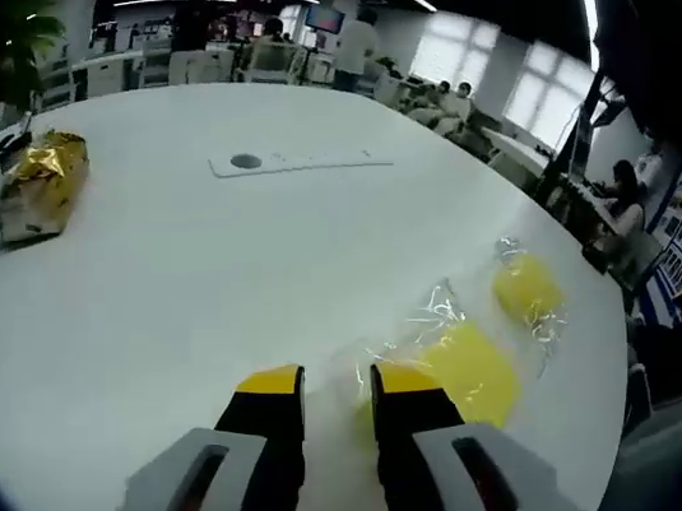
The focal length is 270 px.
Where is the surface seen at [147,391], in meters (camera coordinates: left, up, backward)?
(0.112, -0.082, -0.113)

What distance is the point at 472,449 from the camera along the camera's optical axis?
0.165ft

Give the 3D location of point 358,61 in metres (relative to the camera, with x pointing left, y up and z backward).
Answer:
(-0.222, 2.305, -2.624)

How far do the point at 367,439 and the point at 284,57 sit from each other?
111.13 inches

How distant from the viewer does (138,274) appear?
16.5cm

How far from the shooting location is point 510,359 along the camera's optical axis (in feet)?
0.66

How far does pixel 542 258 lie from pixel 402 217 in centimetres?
27.8

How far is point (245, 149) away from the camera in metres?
0.35

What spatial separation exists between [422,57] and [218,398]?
593.0 centimetres

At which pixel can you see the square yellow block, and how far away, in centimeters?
(467, 368), 13.7 centimeters

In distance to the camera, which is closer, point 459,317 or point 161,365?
point 161,365

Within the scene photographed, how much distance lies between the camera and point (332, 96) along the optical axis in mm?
821

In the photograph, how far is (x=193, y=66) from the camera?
5.757 ft

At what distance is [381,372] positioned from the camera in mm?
96

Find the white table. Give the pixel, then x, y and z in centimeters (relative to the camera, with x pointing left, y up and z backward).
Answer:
(180,279), at (11.9, -1.9, -17.6)

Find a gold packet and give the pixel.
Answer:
[42,177]

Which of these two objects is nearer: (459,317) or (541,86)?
(459,317)

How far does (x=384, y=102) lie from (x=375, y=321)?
4.30 meters

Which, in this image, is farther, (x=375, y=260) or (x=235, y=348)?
(x=375, y=260)

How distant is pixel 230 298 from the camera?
7.07 inches
